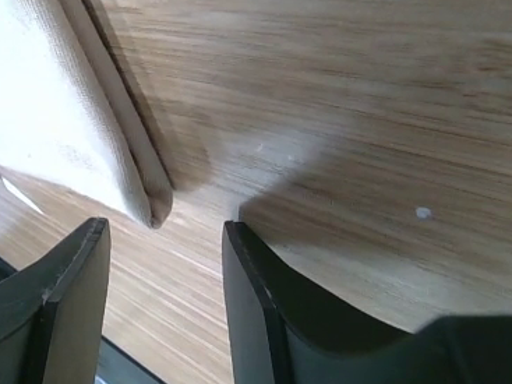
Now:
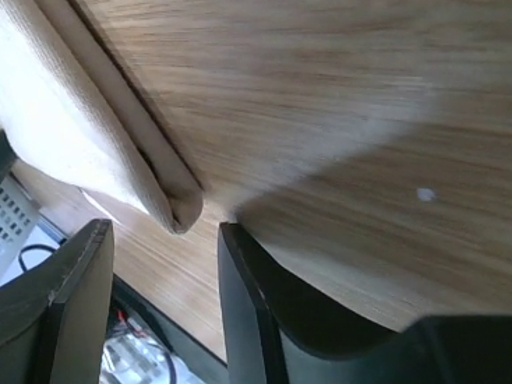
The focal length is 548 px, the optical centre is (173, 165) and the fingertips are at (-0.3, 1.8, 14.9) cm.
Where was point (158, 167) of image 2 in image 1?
[145, 168]
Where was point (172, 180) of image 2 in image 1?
[151, 179]
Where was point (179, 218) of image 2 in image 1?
[156, 216]
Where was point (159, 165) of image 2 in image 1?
[147, 166]
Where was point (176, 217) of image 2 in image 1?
[154, 214]
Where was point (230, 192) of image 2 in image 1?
[209, 194]
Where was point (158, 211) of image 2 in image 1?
[138, 208]
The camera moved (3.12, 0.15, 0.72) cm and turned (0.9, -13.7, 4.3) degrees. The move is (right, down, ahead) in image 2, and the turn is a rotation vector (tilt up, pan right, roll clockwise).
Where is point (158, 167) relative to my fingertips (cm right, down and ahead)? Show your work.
Match in image 1: (145, 168)
Lens distortion: small
With the camera's turn undone = (145, 168) rotated by (-0.9, 13.7, -4.3) degrees = (278, 174)
Shift in x = 278 - 158 = 120 px
Pixels from centre = 278 - 173 = 105 px
Depth = (focal length · move right - pixels from centre · move ahead) / shift = (548 · 3.12 - 105 · 0.72) / 120 = (1709.76 - 75.6) / 120 = 1634.16 / 120 = 13.6 cm
Right of the camera = (x - centre x) · depth / focal length = (158 - 173) · 13.6 / 548 = -0.4 cm
Down from the camera = (y - centre y) · depth / focal length = (167 - 165) · 13.6 / 548 = 0.0 cm
Offset = (right, down, depth) - fingertips = (-0.4, 0.0, 13.6) - (-0.3, 1.8, 14.9) = (-0.1, -1.8, -1.3) cm
Between the fingers? no
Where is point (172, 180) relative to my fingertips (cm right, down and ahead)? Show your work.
Match in image 1: (151, 179)
Lens distortion: small
With the camera's turn undone = (151, 179) rotated by (-0.9, 13.7, -4.3) degrees = (285, 185)
Shift in x = 285 - 172 = 113 px
Pixels from centre = 285 - 173 = 112 px
Depth = (focal length · move right - pixels from centre · move ahead) / shift = (548 · 3.12 - 112 · 0.72) / 113 = (1709.76 - 80.64) / 113 = 1629.12 / 113 = 14.4 cm
Right of the camera = (x - centre x) · depth / focal length = (172 - 173) · 14.4 / 548 = 0.0 cm
Down from the camera = (y - centre y) · depth / focal length = (180 - 165) · 14.4 / 548 = 0.4 cm
Offset = (right, down, depth) - fingertips = (0.0, 0.4, 14.4) - (-0.3, 1.8, 14.9) = (0.3, -1.4, -0.5) cm
Between the fingers? maybe
